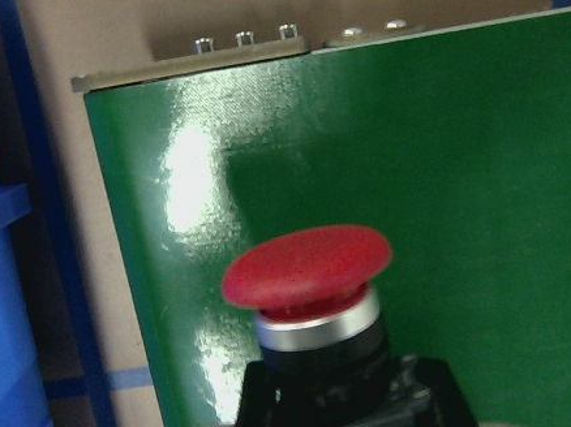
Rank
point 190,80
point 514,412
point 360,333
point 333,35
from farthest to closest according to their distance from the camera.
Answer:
point 333,35 > point 514,412 > point 190,80 > point 360,333

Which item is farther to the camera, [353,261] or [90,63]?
[90,63]

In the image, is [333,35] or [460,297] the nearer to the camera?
[460,297]

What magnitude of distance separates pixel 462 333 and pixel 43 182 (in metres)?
0.190

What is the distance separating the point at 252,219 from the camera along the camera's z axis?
20.6cm

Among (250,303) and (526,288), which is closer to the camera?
(250,303)

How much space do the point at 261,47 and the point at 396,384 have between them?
110 mm

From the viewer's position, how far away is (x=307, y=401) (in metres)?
0.144

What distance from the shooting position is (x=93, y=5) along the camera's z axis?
0.253 meters

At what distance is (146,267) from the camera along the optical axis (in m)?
0.212

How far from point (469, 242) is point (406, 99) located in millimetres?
55

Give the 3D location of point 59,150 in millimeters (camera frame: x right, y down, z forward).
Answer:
(-100, -28, 271)

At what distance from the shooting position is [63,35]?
25.7 centimetres

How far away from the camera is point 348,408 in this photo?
5.59 inches

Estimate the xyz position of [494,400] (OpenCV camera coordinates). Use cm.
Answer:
(7.6, 6.8, 22.0)

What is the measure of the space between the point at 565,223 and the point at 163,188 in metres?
0.137

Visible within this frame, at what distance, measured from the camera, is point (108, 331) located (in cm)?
29.4

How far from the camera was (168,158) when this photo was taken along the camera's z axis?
0.657 ft

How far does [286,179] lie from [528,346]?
106mm

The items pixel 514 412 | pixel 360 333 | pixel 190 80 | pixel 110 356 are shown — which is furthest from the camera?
pixel 110 356

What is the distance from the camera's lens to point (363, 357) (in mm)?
144

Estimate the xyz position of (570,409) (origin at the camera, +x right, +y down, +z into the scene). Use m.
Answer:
(0.103, 0.071, 0.219)

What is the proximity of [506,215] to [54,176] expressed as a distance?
19.4 cm
